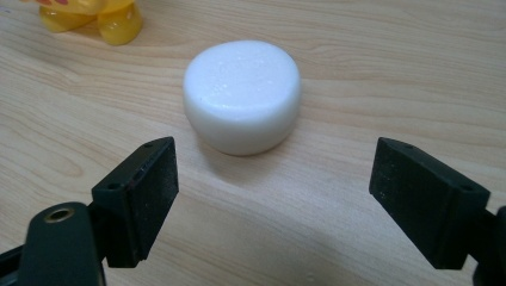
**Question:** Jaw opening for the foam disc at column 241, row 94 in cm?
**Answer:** 5.9

